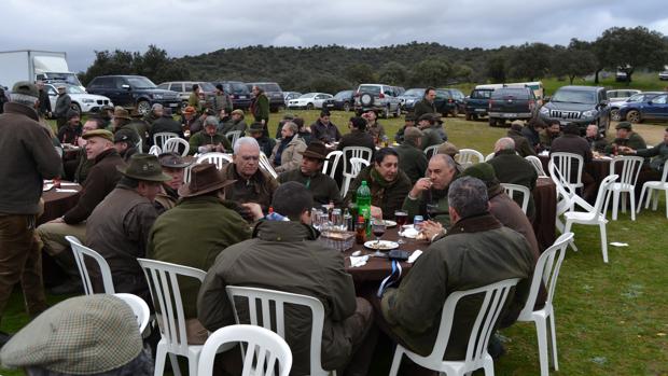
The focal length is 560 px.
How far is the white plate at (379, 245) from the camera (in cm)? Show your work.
Opposite edges: (363, 245), (399, 245)
Actual size: about 24.4 cm
Size in the image = 399 - 363 = 36 px
Depth = focal length * actual size / size in the image = 560 * 24.4 / 36 = 379.6 cm
